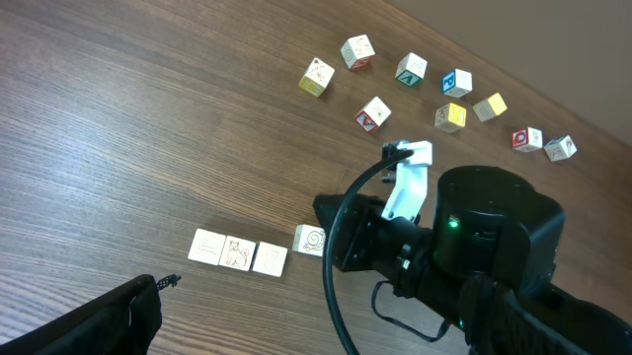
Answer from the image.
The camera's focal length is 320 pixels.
[INFO] the white cube @ <271, 255> ahead of fingertips along the gripper's pointing direction: 0.19 meters.
[INFO] forward distance from fingertips along the gripper's axis to the yellow cube @ <450, 113>: 0.38 meters.
[INFO] gripper lateral delta to the white cube @ <271, 255>: 0.05 meters to the left.
[INFO] L/R of the yellow cube @ <450, 113> w.r.t. gripper: Right.
